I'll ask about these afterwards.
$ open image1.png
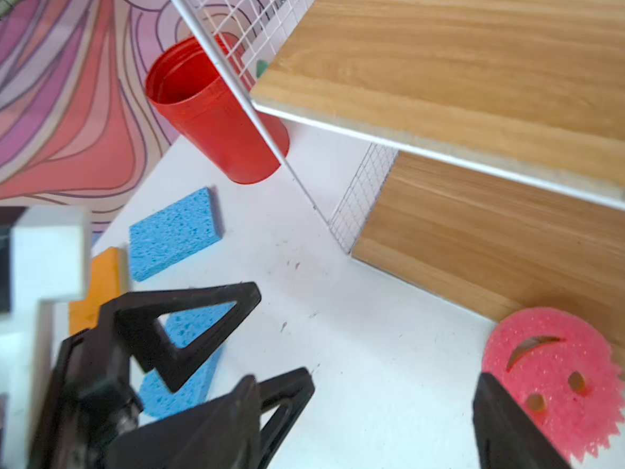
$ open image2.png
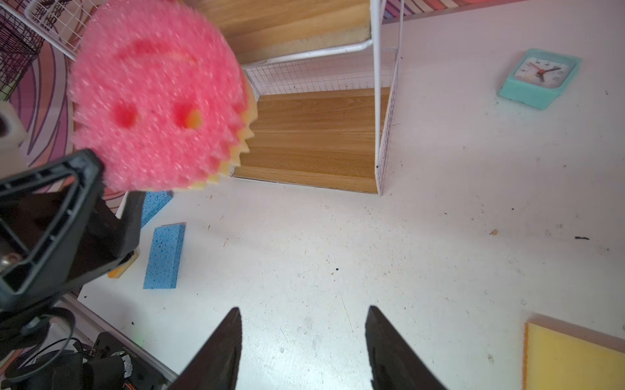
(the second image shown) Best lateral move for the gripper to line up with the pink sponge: left.
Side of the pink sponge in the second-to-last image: right.
